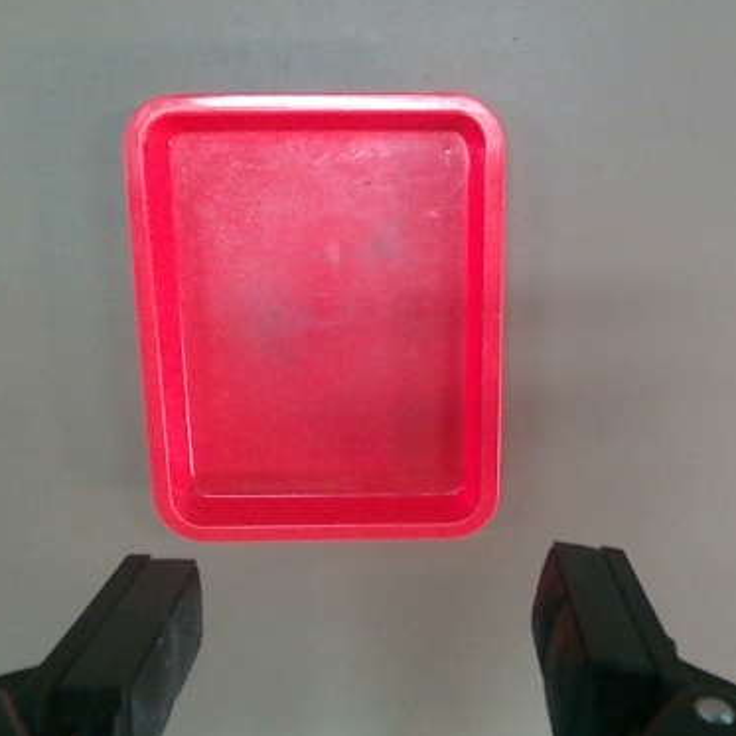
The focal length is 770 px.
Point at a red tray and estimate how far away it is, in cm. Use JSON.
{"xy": [320, 312], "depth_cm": 58.1}
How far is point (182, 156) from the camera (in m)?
0.56
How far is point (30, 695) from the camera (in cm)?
14.0
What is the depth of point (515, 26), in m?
0.54
